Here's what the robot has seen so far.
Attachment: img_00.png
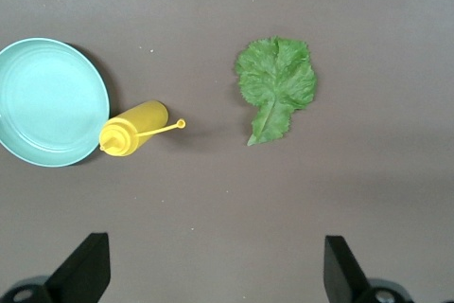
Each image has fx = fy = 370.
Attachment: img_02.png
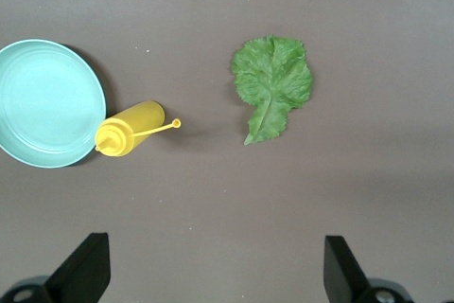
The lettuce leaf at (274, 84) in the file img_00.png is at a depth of fifty-four centimetres.
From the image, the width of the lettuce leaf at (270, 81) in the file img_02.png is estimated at eleven centimetres.
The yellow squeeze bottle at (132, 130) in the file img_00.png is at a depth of forty-four centimetres.
